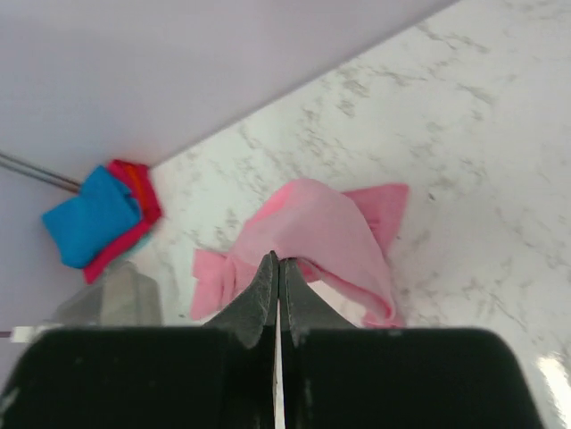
how far away is pixel (x=30, y=73) from the tabletop @ (x=482, y=133)
Measure in millimetres.

806

Give the depth of the tabletop @ (x=482, y=133) relative to the camera. Measure in millimetres.

527

So is pixel (x=345, y=401) further from the camera than 70mm, would you say?

No.

Along the camera's viewing axis, how much farther is pixel (x=30, y=73) than pixel (x=523, y=208), in millimetres?

187

